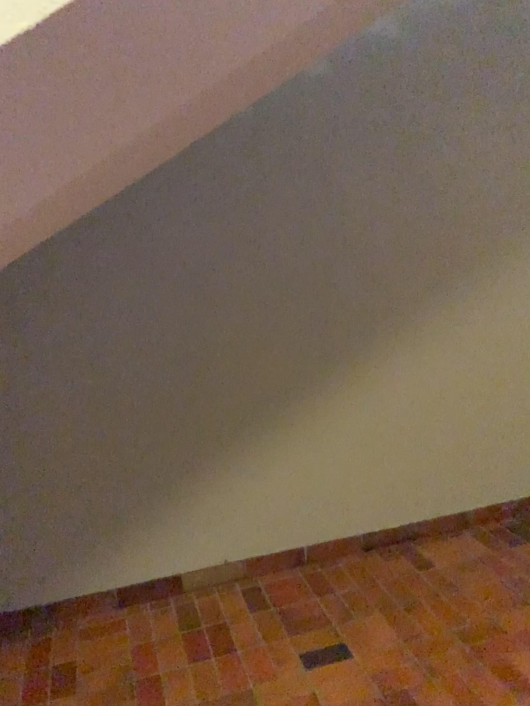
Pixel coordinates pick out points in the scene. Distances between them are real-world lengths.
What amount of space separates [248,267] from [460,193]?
112cm

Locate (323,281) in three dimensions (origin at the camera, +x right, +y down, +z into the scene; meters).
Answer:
(0.27, -0.30, 2.73)

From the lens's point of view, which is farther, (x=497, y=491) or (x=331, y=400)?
(x=497, y=491)

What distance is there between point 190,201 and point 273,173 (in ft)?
1.27

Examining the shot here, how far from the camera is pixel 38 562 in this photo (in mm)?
2580

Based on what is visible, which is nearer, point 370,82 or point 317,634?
point 317,634

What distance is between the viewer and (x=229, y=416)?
2709mm

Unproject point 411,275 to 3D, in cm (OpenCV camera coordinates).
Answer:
(71, -34, 285)

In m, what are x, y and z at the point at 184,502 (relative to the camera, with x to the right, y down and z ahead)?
(-0.36, 0.72, 2.72)

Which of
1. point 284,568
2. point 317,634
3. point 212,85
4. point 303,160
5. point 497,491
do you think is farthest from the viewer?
point 497,491

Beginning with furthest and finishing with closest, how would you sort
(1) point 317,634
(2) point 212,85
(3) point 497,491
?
(3) point 497,491, (1) point 317,634, (2) point 212,85

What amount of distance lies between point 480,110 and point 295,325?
1359 millimetres

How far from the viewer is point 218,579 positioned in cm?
277

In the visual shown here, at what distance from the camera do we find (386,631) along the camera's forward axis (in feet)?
7.81

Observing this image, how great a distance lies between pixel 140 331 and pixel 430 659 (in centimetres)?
172

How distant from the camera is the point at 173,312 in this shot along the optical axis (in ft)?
8.40

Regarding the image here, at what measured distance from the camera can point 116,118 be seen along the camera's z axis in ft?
3.36

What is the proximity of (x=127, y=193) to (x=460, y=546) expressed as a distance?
230 cm

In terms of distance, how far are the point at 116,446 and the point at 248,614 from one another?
922mm

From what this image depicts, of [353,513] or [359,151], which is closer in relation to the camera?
[359,151]

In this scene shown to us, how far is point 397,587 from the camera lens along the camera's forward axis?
2656mm

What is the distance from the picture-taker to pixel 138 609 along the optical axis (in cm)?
264

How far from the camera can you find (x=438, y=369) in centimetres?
297
